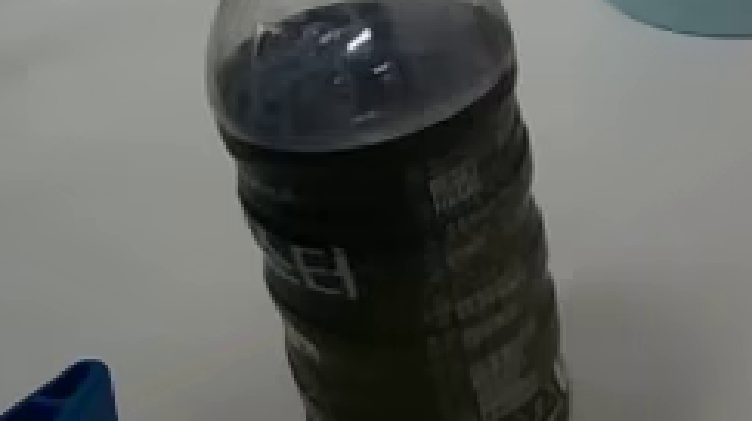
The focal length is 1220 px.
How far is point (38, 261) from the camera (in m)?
0.43
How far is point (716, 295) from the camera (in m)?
0.37
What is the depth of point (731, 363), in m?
0.35
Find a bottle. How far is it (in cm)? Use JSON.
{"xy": [388, 162], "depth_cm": 25.1}
